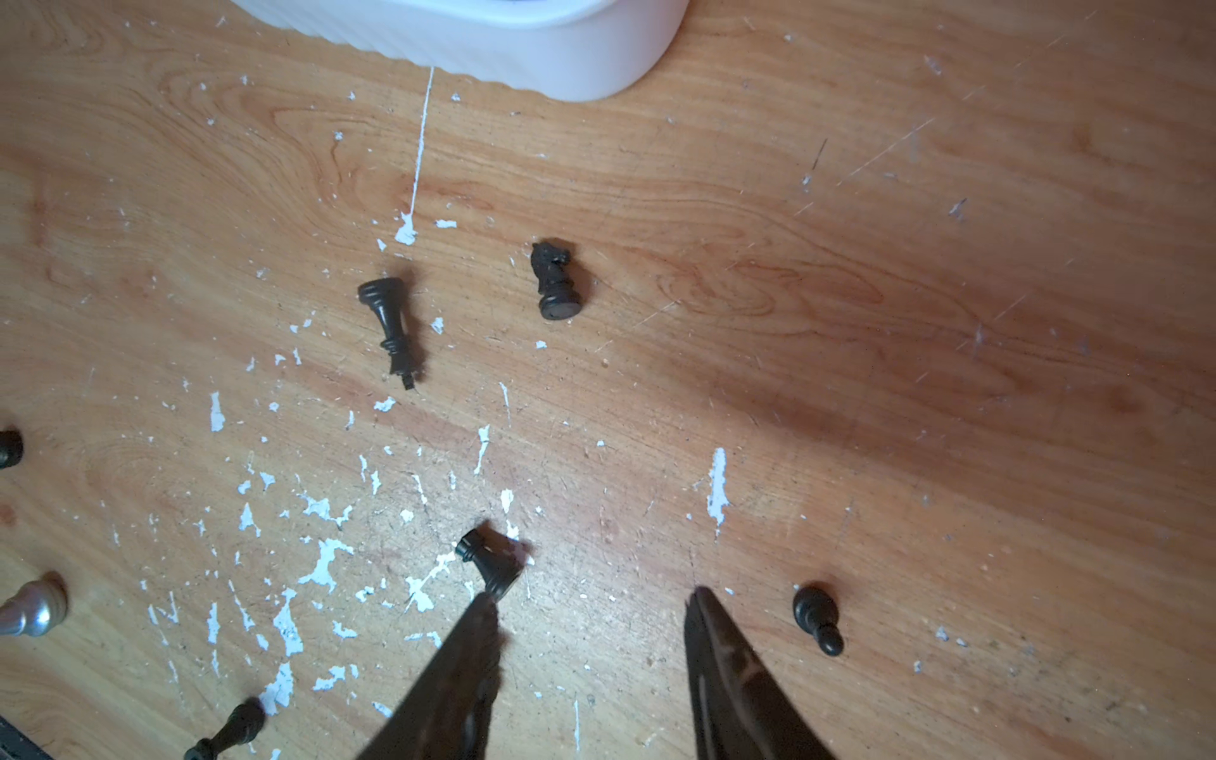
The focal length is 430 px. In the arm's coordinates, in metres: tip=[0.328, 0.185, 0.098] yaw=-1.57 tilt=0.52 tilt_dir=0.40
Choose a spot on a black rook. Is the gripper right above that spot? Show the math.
Black rook: at (489, 565)
Going straight down, the gripper lands at: (641, 502)
Gap right in the picture ≈ -0.063 m
Gap up in the picture ≈ -0.026 m
Picture right, in the arm's axes = (cos(yaw), sin(yaw)) = (cos(-1.57), sin(-1.57)) = (0.001, -1.000)
Picture up, in the arm's axes = (-sin(yaw), cos(yaw)) = (1.000, 0.001)
Move = gap right · picture right + gap up · picture up = -0.063 · (0.001, -1.000) + (-0.026) · (1.000, 0.001) = (-0.026, 0.063) m
New position = tip + move = (0.328, 0.185) + (-0.026, 0.063) = (0.302, 0.248) m
Distance to move = √((-0.026)² + 0.063²) = 0.068 m
Lined up (within 0.02 m)? 0.068 ≥ 0.02, so no
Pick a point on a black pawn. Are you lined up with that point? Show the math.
Black pawn: at (815, 619)
Going straight down, the gripper lands at: (641, 502)
Gap right in the picture ≈ 0.065 m
Gap up in the picture ≈ -0.032 m
Picture right, in the arm's axes = (cos(yaw), sin(yaw)) = (cos(-1.57), sin(-1.57)) = (0.001, -1.000)
Picture up, in the arm's axes = (-sin(yaw), cos(yaw)) = (1.000, 0.001)
Move = gap right · picture right + gap up · picture up = 0.065 · (0.001, -1.000) + (-0.032) · (1.000, 0.001) = (-0.032, -0.065) m
New position = tip + move = (0.328, 0.185) + (-0.032, -0.065) = (0.296, 0.120) m
Distance to move = √((-0.032)² + (-0.065)²) = 0.072 m
Lined up (within 0.02 m)? 0.072 ≥ 0.02, so no
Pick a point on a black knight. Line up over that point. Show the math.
Black knight: at (555, 280)
Going straight down, the gripper lands at: (641, 502)
Gap right in the picture ≈ -0.034 m
Gap up in the picture ≈ 0.085 m
Picture right, in the arm's axes = (cos(yaw), sin(yaw)) = (cos(-1.57), sin(-1.57)) = (0.001, -1.000)
Picture up, in the arm's axes = (-sin(yaw), cos(yaw)) = (1.000, 0.001)
Move = gap right · picture right + gap up · picture up = -0.034 · (0.001, -1.000) + 0.085 · (1.000, 0.001) = (0.085, 0.034) m
New position = tip + move = (0.328, 0.185) + (0.085, 0.034) = (0.413, 0.219) m
Distance to move = √(0.085² + 0.034²) = 0.092 m
Lined up before the move (within 0.02 m)? 0.092 ≥ 0.02, so no
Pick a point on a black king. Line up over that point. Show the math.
Black king: at (391, 324)
Going straight down, the gripper lands at: (641, 502)
Gap right in the picture ≈ -0.110 m
Gap up in the picture ≈ 0.070 m
Picture right, in the arm's axes = (cos(yaw), sin(yaw)) = (cos(-1.57), sin(-1.57)) = (0.001, -1.000)
Picture up, in the arm's axes = (-sin(yaw), cos(yaw)) = (1.000, 0.001)
Move = gap right · picture right + gap up · picture up = -0.110 · (0.001, -1.000) + 0.070 · (1.000, 0.001) = (0.070, 0.110) m
New position = tip + move = (0.328, 0.185) + (0.070, 0.110) = (0.398, 0.295) m
Distance to move = √(0.070² + 0.110²) = 0.130 m
Lined up before the move (within 0.02 m)? 0.130 ≥ 0.02, so no
